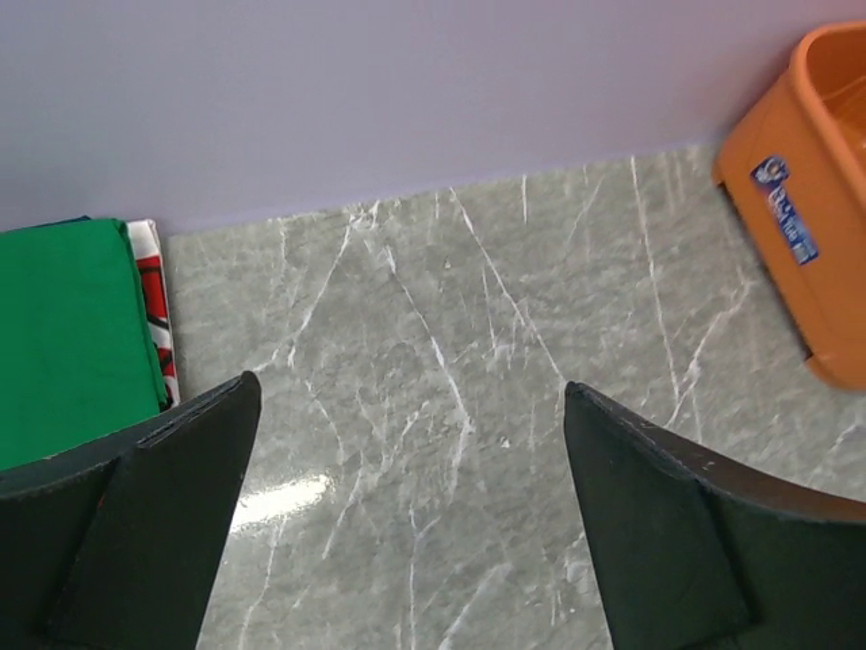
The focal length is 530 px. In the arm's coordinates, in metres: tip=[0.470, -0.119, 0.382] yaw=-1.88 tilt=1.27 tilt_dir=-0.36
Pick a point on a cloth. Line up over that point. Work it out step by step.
Cloth: pixel (83, 378)
Where the gripper would land: (359, 494)
Offset right in the picture ≈ -0.218 m
Offset up in the picture ≈ 0.070 m
Picture right, in the arm's axes = (cos(yaw), sin(yaw)) = (cos(-1.88), sin(-1.88)) = (-0.304, -0.953)
Picture up, in the arm's axes = (-sin(yaw), cos(yaw)) = (0.953, -0.304)
Move = offset right × picture right + offset up × picture up = -0.218 × (-0.304, -0.953) + 0.070 × (0.953, -0.304) = (0.133, 0.186) m
Target = tip + move = (0.470, -0.119) + (0.133, 0.186) = (0.603, 0.067) m
Length of the move = √(0.133² + 0.186²) = 0.229 m
Lined up before the move (within 0.02 m)? 0.229 ≥ 0.02, so no
